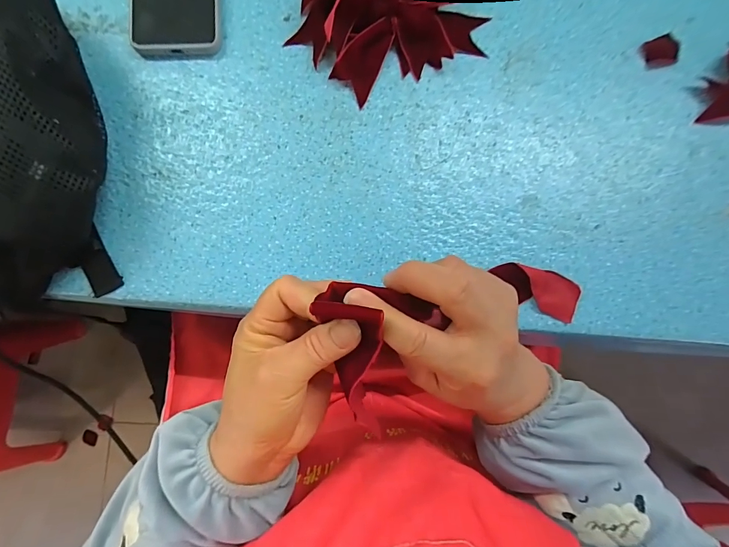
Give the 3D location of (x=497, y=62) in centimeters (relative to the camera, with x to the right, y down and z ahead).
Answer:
(12.1, -19.2, 34.7)

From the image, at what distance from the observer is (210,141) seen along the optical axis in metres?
0.336

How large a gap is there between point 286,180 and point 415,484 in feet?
0.830

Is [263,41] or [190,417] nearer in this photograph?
[190,417]

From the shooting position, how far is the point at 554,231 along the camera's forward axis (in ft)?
1.089

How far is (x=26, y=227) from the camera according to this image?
268mm

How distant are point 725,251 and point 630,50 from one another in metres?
0.198

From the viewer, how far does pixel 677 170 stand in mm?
339

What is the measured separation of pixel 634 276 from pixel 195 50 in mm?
430

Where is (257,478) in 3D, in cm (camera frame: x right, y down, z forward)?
(-6.4, 12.3, 22.9)

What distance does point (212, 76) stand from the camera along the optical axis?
0.341m

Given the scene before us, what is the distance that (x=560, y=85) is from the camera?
0.347 metres

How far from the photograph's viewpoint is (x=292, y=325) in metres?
0.236

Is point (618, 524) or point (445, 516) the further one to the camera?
point (618, 524)

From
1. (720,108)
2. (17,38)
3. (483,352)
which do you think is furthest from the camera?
(720,108)

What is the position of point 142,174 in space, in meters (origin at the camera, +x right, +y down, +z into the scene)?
(-0.193, -0.085, 0.331)

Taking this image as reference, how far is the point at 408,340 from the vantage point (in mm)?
196

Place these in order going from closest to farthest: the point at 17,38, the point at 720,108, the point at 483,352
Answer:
the point at 483,352
the point at 17,38
the point at 720,108

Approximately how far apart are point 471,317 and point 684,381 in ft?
4.097

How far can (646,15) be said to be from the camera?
13.94 inches

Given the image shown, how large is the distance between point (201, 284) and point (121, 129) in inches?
6.11

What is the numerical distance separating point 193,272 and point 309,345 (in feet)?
0.548

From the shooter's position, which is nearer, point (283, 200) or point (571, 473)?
point (571, 473)
